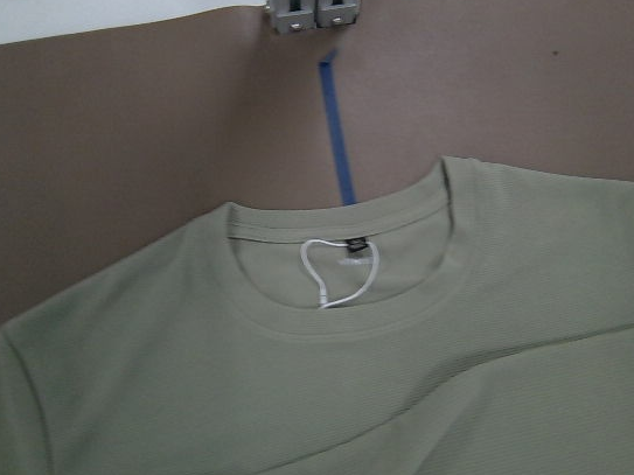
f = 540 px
When the spot at pixel (194, 48) and the spot at pixel (77, 365) are compared by distance to the camera, the closer is the spot at pixel (77, 365).
The spot at pixel (584, 16) sits 44.3 centimeters from the camera.
The estimated distance from the spot at pixel (371, 210) to the spot at pixel (333, 361) is 11.2 centimeters.
The spot at pixel (371, 210) sits 39.7 centimeters from the camera.
The estimated distance from the spot at pixel (146, 354) to the spot at pixel (77, 365) is 4.6 centimeters.
The z-distance from the camera to the spot at pixel (146, 354) is 36.6 centimeters.
The range from the camera to the spot at pixel (153, 298) is 37.5 centimeters.
